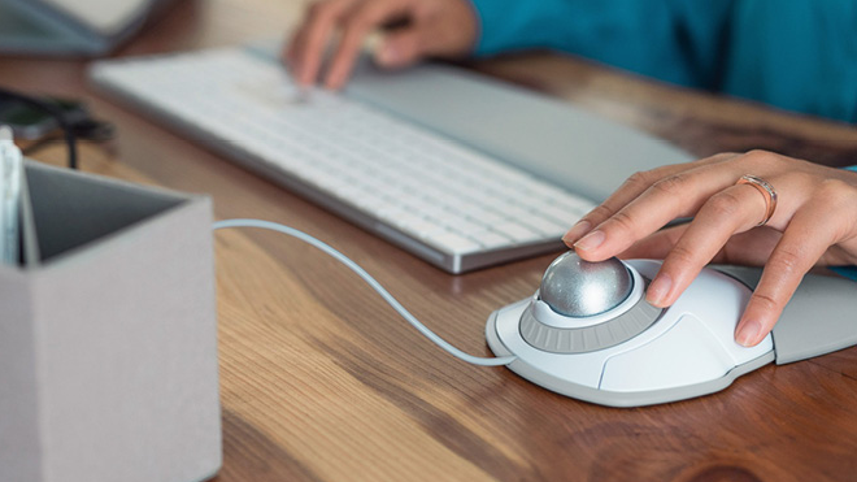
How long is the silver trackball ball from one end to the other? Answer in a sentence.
Judging from the image, the silver trackball ball is about 0.037 m long.
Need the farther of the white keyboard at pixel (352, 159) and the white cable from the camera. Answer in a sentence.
Of the two, the white keyboard at pixel (352, 159) and the white cable, the farther is the white keyboard.
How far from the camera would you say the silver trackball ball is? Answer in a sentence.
Along the camera's viewing axis, the silver trackball ball is 0.644 m out.
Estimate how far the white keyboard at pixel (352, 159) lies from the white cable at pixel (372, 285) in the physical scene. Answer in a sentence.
The white cable at pixel (372, 285) and the white keyboard at pixel (352, 159) are 0.162 m apart.
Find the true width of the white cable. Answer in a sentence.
The physical width of the white cable comes out to 0.003 m.
